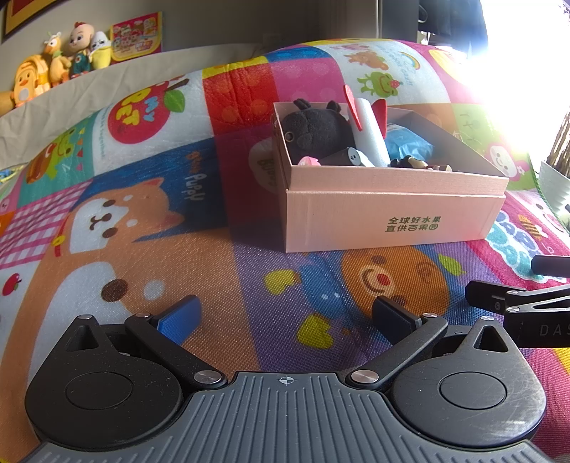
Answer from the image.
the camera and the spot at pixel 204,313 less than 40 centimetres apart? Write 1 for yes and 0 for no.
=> 1
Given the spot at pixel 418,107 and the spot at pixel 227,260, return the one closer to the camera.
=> the spot at pixel 227,260
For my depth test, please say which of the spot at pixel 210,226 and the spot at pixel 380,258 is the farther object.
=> The spot at pixel 210,226 is the more distant one.
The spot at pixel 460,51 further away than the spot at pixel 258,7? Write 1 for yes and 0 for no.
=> 1
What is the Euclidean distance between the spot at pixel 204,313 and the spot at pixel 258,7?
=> Best guess: 124.0 centimetres.
